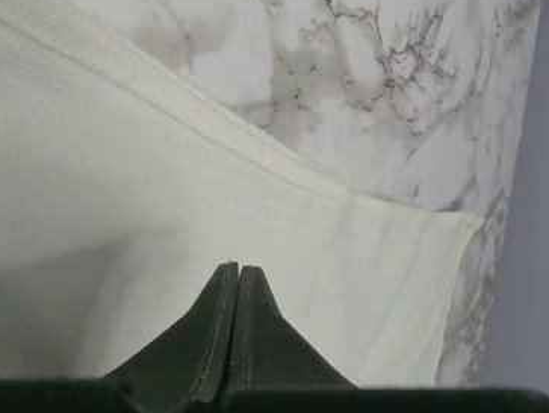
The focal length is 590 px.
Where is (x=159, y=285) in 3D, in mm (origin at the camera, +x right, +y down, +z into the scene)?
(-32, 22, 165)

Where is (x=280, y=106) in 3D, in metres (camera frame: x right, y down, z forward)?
(0.002, -0.035, 0.210)

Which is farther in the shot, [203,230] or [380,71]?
[380,71]

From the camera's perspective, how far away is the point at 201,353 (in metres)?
0.089

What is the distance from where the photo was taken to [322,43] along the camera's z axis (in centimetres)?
22.8

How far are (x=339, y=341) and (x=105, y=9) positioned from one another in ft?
0.654

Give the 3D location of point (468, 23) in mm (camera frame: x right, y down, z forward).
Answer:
(127, -120, 389)

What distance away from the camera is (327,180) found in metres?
0.244

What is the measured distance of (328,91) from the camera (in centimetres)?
23.8

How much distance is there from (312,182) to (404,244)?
13.0 cm

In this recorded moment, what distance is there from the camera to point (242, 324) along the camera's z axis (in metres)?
0.102

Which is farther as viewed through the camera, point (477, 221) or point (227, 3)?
point (477, 221)

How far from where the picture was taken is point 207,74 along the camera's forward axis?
17.2cm

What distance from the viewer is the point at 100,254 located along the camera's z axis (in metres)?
0.144

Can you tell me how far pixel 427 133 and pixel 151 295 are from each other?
239 mm

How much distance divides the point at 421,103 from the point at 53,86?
25.3 centimetres

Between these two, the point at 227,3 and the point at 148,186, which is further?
the point at 227,3

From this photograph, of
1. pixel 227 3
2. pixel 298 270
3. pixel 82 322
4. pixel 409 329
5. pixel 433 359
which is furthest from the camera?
pixel 433 359

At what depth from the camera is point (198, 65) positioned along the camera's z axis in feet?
0.553

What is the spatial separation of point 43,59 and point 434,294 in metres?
0.357

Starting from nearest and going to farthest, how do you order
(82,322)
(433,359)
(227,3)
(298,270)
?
(82,322)
(227,3)
(298,270)
(433,359)

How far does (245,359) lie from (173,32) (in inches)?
3.98

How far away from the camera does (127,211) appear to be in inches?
5.88
